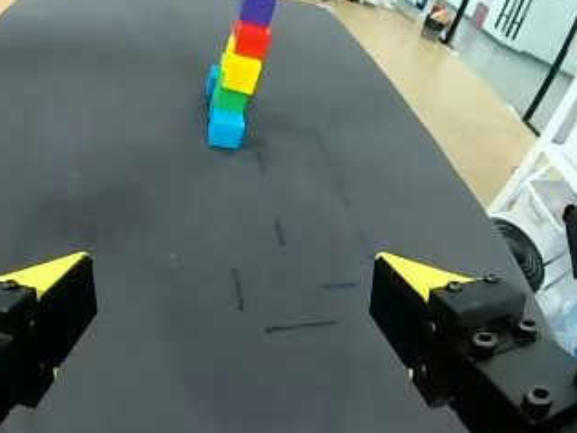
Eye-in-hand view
(1) Work out how much farther the spot at x=397, y=214 lies from the camera than the spot at x=57, y=391 does. Give it in inches. Digits only.
Solution: 8.4
(2) Work out how much farther the spot at x=17, y=88 lies from the camera than the spot at x=293, y=369 does. Give it in inches. Digits only.
Solution: 3.1
(3) Work out how much farther the spot at x=262, y=95 lies from the camera than the spot at x=329, y=304 does. Give it in inches. Digits only.
Solution: 7.0
(4) What distance is the spot at x=408, y=430 from the camera at? Give it in inches. Digits only.
Solution: 9.5
(5) Please determine how far apart the spot at x=293, y=369 and the spot at x=408, y=430 are. Give it in inches. Digits only.
Solution: 3.9
